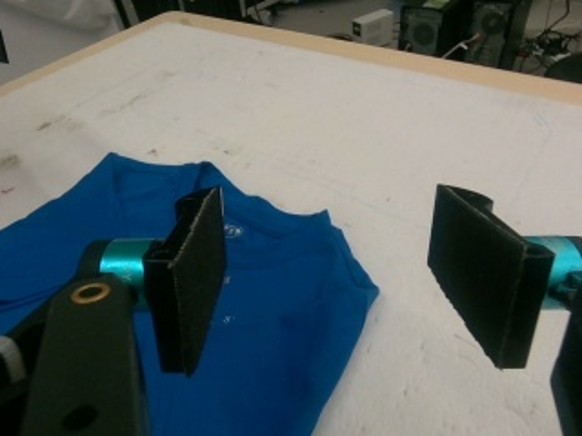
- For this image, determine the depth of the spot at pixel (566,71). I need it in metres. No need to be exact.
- Around 0.82 metres
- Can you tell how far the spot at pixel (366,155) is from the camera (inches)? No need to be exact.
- Around 13 inches
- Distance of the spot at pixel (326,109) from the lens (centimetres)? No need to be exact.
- Around 39 centimetres
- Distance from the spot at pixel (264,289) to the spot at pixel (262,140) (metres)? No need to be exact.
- Around 0.17 metres
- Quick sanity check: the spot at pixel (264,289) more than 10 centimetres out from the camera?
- Yep
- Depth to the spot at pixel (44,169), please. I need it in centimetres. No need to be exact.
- Around 38 centimetres
